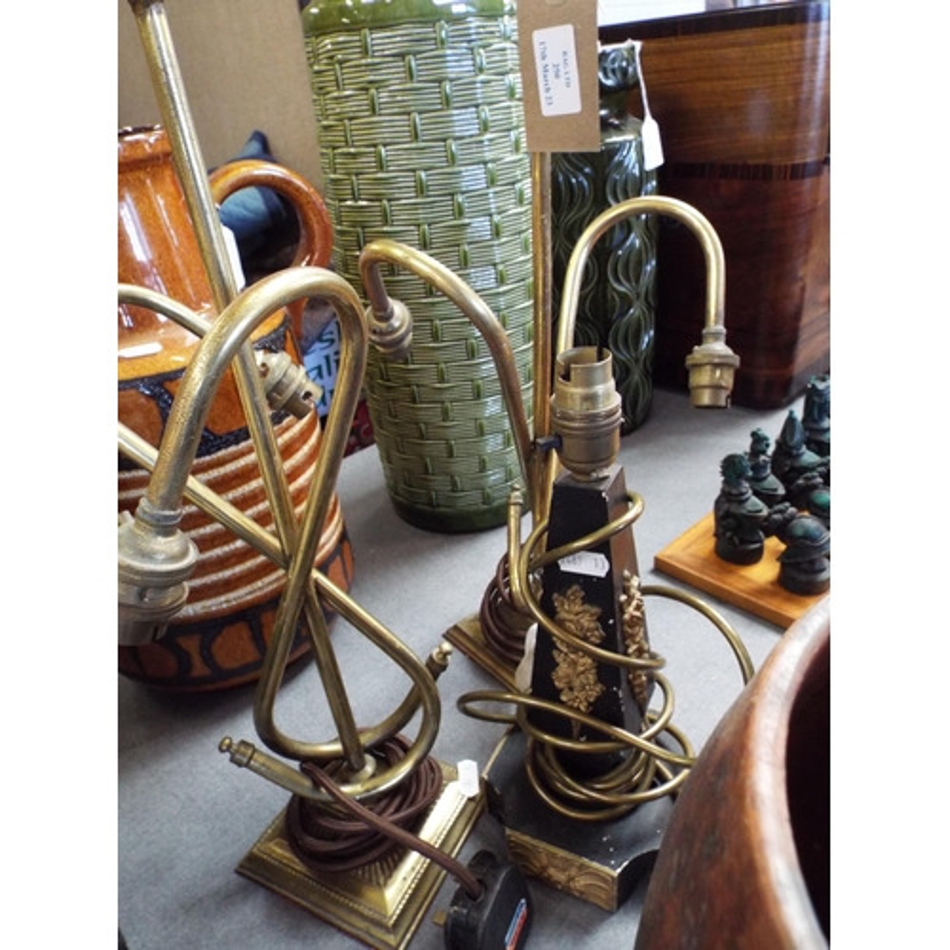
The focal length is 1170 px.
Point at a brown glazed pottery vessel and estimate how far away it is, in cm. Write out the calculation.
Position in the image: (225, 443)
Opposite edges: (160, 128), (236, 683)
Size in pixels = sqrt((236 - 160)**2 + (683 - 128)**2) = 560 px
Physical size ~ 32.7 cm
Depth = focal length * physical size / size in pixels = 1170 * 32.7 / 560 = 68.3 cm
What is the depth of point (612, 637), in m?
0.577
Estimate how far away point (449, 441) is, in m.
0.872
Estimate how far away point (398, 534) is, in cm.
93.4
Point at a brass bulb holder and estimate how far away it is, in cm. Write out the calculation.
Position in the image: (586, 411)
Opposite edges: (584, 346), (589, 479)
Size in pixels = sqrt((589 - 584)**2 + (479 - 346)**2) = 133 px
Physical size ~ 6.0 cm
Depth = focal length * physical size / size in pixels = 1170 * 6.0 / 133 = 52.8 cm
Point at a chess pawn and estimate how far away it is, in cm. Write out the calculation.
Position in the image: (738, 513)
Opposite edges: (734, 453), (741, 563)
Size in pixels = sqrt((741 - 734)**2 + (563 - 453)**2) = 110 px
Physical size ~ 7.5 cm
Depth = focal length * physical size / size in pixels = 1170 * 7.5 / 110 = 79.8 cm
